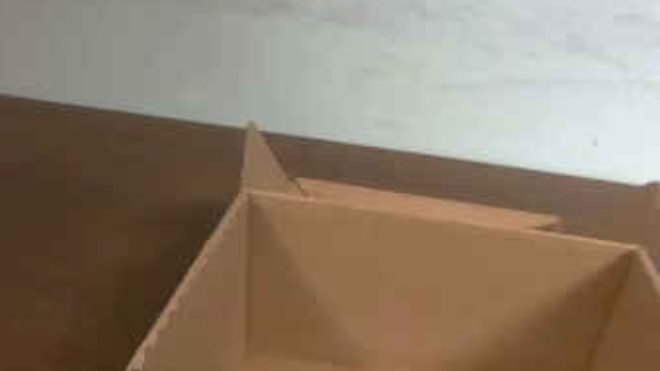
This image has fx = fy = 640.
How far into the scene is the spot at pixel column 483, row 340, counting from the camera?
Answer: approx. 32.7cm
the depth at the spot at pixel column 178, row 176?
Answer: approx. 54.2cm
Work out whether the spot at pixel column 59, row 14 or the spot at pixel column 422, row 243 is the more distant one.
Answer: the spot at pixel column 59, row 14
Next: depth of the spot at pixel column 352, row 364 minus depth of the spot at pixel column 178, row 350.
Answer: approx. 11.4cm
